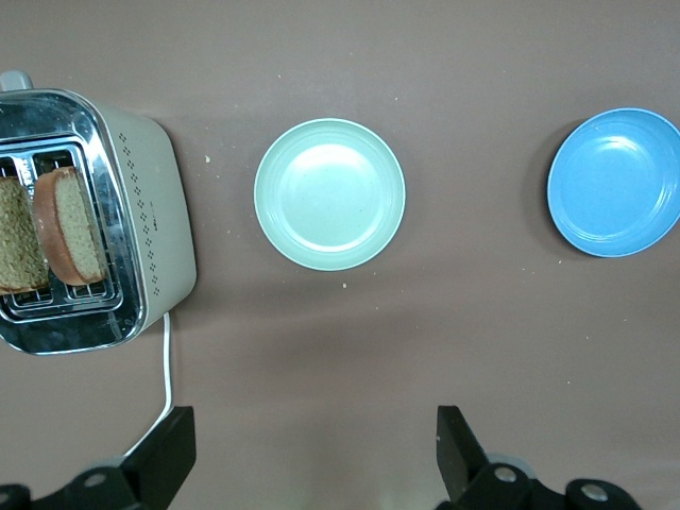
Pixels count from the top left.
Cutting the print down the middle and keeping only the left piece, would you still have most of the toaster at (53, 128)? Yes.
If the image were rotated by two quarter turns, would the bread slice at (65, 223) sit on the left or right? Right.
